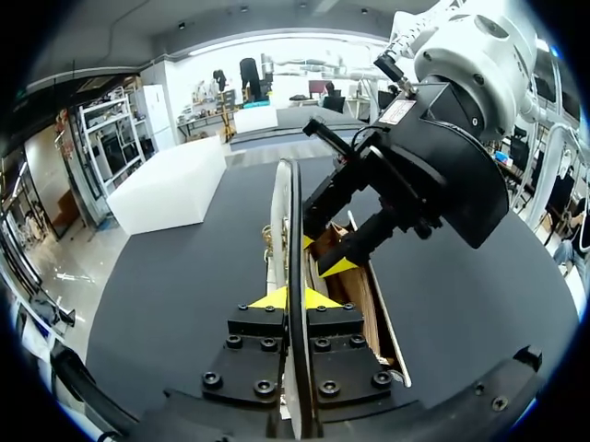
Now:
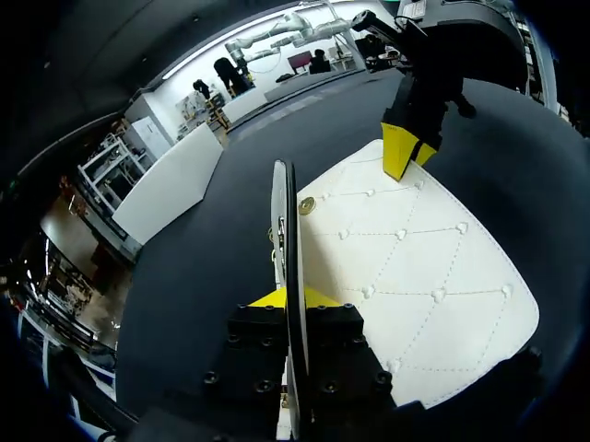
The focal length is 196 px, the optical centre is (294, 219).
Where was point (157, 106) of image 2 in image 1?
[172, 78]
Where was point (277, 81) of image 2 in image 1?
[291, 99]
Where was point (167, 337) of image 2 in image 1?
[160, 346]
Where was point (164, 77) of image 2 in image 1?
[191, 53]
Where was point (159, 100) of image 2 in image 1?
[176, 73]
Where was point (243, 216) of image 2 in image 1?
[243, 263]
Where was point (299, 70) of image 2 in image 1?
[314, 95]
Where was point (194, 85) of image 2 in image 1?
[215, 73]
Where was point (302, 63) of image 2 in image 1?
[320, 90]
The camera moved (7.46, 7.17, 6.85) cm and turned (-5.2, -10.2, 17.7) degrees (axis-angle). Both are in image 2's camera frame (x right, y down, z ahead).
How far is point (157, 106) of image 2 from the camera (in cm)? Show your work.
Same point in image 1: (172, 78)
Lens distortion: too large to triangulate
Depth ≈ 385.7 cm
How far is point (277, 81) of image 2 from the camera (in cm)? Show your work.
Same point in image 1: (291, 99)
Lens distortion: too large to triangulate
Depth ≈ 394.7 cm
